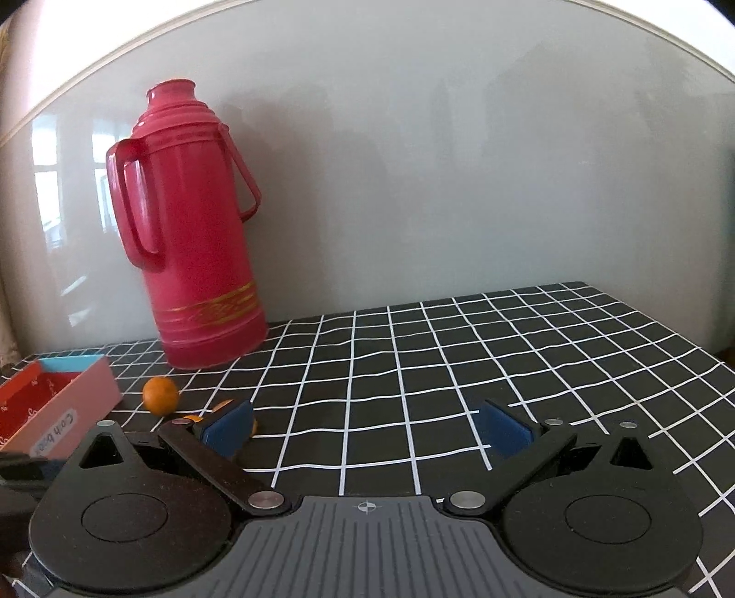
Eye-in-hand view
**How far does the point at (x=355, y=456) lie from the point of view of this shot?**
~22.0 centimeters.

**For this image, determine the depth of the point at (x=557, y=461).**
~7.0 centimeters.

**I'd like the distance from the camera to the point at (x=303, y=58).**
~39.0 centimeters.

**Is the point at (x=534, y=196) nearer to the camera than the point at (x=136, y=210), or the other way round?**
The point at (x=136, y=210).

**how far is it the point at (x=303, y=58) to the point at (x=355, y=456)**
~50.5 centimeters.

